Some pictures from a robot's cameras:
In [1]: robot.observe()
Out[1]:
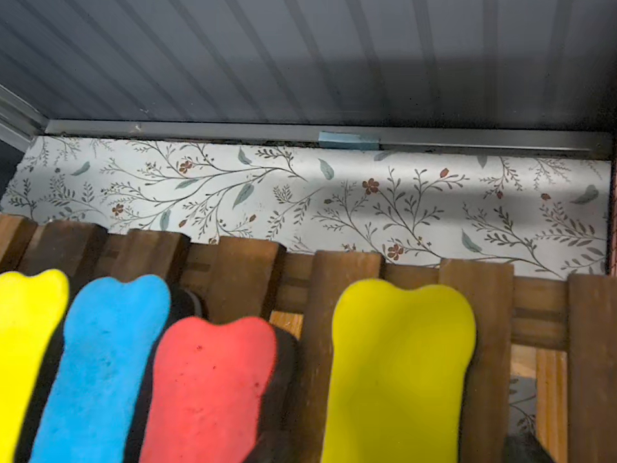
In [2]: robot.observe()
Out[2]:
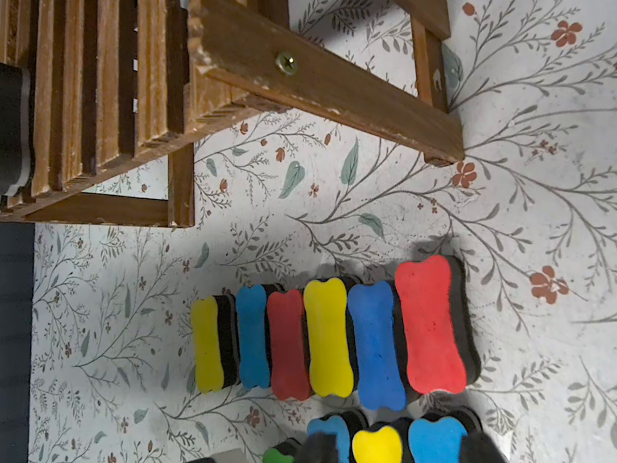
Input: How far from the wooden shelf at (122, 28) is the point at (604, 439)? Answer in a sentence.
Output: In the real scene, the point at (604, 439) and the wooden shelf at (122, 28) are separated by 0.298 metres, point to point.
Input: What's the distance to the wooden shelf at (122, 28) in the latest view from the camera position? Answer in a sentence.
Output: The wooden shelf at (122, 28) in the latest view sits 0.228 metres from the camera.
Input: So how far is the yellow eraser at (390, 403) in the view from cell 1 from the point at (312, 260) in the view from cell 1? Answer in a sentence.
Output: The segment joining the yellow eraser at (390, 403) in the view from cell 1 and the point at (312, 260) in the view from cell 1 has a length of 0.058 metres.
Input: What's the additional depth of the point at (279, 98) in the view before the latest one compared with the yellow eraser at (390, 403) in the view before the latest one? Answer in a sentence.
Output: The extra depth of the point at (279, 98) in the view before the latest one over the yellow eraser at (390, 403) in the view before the latest one is 0.392 metres.
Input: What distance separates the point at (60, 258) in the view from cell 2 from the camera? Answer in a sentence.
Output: The point at (60, 258) in the view from cell 2 is at a depth of 0.681 metres.
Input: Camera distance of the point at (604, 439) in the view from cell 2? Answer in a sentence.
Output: The distance from the camera to the point at (604, 439) in the view from cell 2 comes out to 0.192 metres.
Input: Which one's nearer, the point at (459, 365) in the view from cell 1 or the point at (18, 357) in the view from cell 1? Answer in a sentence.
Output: Of the point at (459, 365) in the view from cell 1 and the point at (18, 357) in the view from cell 1, the shallower in depth is the point at (459, 365) in the view from cell 1.
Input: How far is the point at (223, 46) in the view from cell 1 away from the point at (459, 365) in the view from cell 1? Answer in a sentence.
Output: Between the point at (223, 46) in the view from cell 1 and the point at (459, 365) in the view from cell 1, the distance is 0.412 metres.
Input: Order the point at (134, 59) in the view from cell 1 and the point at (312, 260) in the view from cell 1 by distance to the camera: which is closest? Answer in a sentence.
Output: Of the point at (134, 59) in the view from cell 1 and the point at (312, 260) in the view from cell 1, nearest the camera position is the point at (312, 260) in the view from cell 1.
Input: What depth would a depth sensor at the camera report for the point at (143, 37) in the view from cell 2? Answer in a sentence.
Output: The range from the camera to the point at (143, 37) in the view from cell 2 is 0.207 metres.
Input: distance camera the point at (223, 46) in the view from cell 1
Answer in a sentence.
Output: The point at (223, 46) in the view from cell 1 lies at roughly 0.447 metres from the camera.
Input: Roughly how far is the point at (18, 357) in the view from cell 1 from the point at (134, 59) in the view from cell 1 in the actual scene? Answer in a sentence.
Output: Between the point at (18, 357) in the view from cell 1 and the point at (134, 59) in the view from cell 1, the distance is 0.420 metres.
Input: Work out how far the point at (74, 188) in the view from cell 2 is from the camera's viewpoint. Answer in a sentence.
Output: The camera depth at the point at (74, 188) in the view from cell 2 is 0.277 metres.
